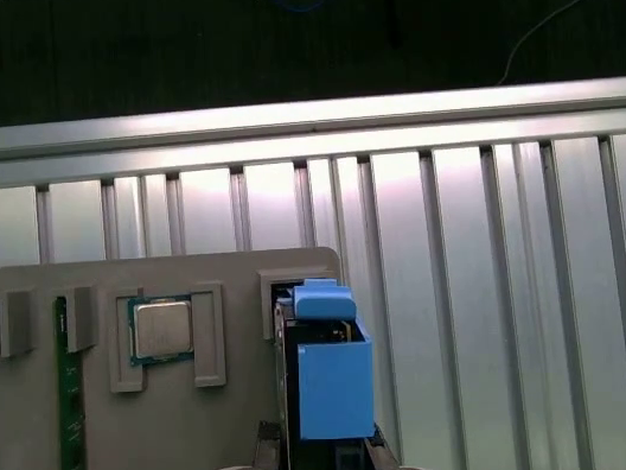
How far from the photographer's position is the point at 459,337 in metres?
0.29

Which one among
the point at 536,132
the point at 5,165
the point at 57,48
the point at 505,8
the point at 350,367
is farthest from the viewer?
the point at 505,8

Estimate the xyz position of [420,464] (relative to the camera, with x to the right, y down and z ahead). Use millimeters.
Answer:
(66, 141, 286)

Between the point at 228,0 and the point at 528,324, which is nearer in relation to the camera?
the point at 528,324

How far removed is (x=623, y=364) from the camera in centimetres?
30.3

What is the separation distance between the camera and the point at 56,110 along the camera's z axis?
105.8cm

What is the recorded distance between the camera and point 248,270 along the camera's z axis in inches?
10.94

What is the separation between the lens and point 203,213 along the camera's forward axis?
0.28m

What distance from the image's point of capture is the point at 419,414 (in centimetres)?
28.9

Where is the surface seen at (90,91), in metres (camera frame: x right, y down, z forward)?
(-0.517, -0.332, 1.066)

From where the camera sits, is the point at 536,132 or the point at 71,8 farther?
the point at 71,8

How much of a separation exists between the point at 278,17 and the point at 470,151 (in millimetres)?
955

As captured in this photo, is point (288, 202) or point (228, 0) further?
point (228, 0)

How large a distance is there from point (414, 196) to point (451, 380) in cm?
11.7

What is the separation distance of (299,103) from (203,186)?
7.9 cm

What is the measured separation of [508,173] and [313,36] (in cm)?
93.5

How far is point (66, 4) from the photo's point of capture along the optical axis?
1.07 meters

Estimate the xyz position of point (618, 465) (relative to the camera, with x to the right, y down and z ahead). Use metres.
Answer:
(0.191, 0.145, 0.298)

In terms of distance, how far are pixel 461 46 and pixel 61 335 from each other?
3.838 ft

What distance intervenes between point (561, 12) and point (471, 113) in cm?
115.5

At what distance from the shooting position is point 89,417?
0.861 feet

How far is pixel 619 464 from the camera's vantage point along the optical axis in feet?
0.98

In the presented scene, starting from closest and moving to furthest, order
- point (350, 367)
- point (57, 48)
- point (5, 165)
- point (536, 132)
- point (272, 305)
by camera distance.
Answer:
1. point (350, 367)
2. point (272, 305)
3. point (5, 165)
4. point (536, 132)
5. point (57, 48)
